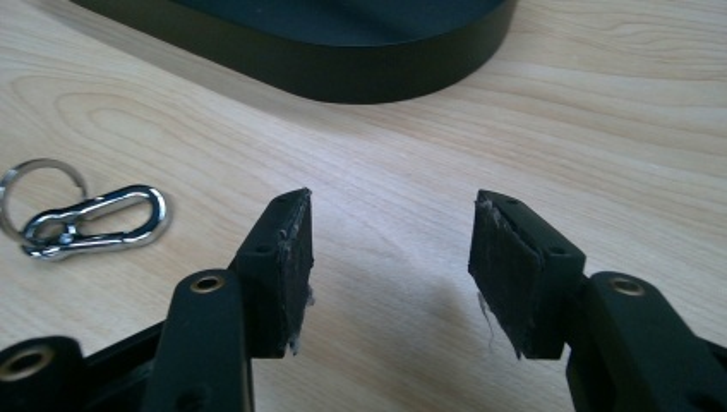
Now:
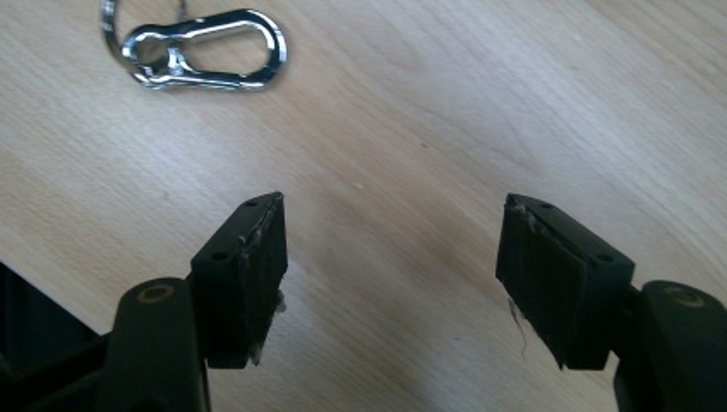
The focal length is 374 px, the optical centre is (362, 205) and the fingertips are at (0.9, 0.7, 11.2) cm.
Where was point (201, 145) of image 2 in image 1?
[83, 304]
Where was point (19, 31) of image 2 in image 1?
out of view
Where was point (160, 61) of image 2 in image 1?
[54, 237]
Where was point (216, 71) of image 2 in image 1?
[102, 233]
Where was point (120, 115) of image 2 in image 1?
[9, 294]
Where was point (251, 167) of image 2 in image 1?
[132, 314]
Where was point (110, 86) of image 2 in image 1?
[2, 269]
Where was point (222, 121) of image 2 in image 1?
[106, 277]
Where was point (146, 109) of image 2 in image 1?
[35, 282]
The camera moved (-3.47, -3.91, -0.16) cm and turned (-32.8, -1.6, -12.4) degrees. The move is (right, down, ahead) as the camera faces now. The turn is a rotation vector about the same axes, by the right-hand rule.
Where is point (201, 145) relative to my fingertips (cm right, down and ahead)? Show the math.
Match in image 1: (83, 304)
Lens distortion: small
Corrected for the turn = (83, 304) rotated by (32.8, 1.6, 12.4) degrees = (91, 20)
Shift in y = 20 - 145 = -125 px
Pixels from centre = 20 - 205 = -185 px
Depth = (focal length × move down - pixels from centre × move ahead) / shift = (374 × (-3.91) - (-185) × (-0.16)) / (-125) = (-1462.34 - 29.6) / (-125) = -1491.94 / (-125) = 11.9 cm
Right of the camera = (x - centre x) × depth / focal length = (201 - 362) × 11.9 / 374 = -5.1 cm
Down from the camera = (y - centre y) × depth / focal length = (145 - 205) × 11.9 / 374 = -1.9 cm
Offset = (right, down, depth) - fingertips = (-5.1, -1.9, 11.9) - (0.9, 0.7, 11.2) = (-6.0, -2.6, 0.7) cm
Would the fingertips close on that exact spot? no
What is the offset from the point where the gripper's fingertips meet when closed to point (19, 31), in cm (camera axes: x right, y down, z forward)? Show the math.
Match in image 1: out of view, so can't triangulate
Depth ≈ 11.9 cm
Right of the camera = (x - centre x) × depth / focal length = (19 - 362) × 11.9 / 374 = -10.9 cm
Down from the camera = (y - centre y) × depth / focal length = (31 - 205) × 11.9 / 374 = -5.5 cm
Offset = (right, down, depth) - fingertips = (-10.9, -5.5, 11.9) - (0.9, 0.7, 11.2) = (-11.8, -6.2, 0.7) cm
Would the fingertips close on that exact spot? no
